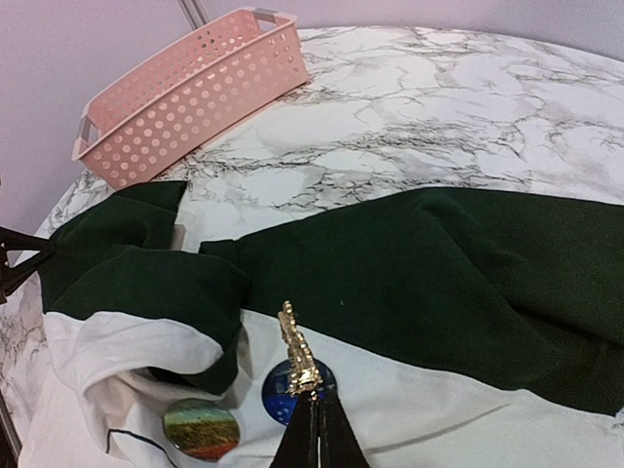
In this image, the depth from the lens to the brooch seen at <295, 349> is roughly 9.6 cm.
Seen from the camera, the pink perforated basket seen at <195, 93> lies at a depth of 31.6 cm.
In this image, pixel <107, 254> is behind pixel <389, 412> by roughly 11.7 cm.
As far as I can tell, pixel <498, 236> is 19.1 cm from the camera.
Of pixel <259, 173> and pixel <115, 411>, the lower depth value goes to pixel <115, 411>.
